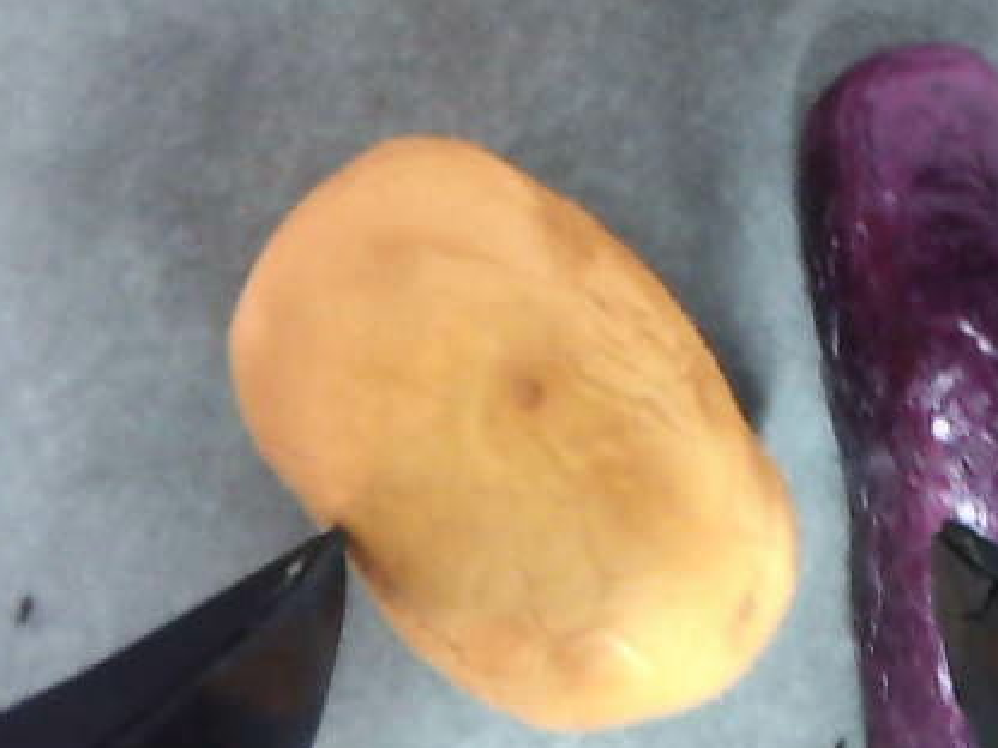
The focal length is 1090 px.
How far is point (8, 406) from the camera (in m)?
0.164
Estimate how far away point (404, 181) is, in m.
0.138
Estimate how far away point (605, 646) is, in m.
0.143
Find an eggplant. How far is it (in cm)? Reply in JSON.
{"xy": [929, 231], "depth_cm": 16.9}
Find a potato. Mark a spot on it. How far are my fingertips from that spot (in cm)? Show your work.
Where the fingertips would meet: pixel (641, 561), depth ≈ 13.3 cm
Potato: pixel (483, 394), depth ≈ 13.4 cm
Forward = object depth - fingertip depth = 13.4 - 13.3 = 0.1 cm
Right of the fingertips ≈ -1.9 cm
Down from the fingertips ≈ -2.0 cm
Straight-line distance = √(forward² + right² + down²) = √(0.1² + (-1.9)² + (-2.0)²) = 2.8 cm
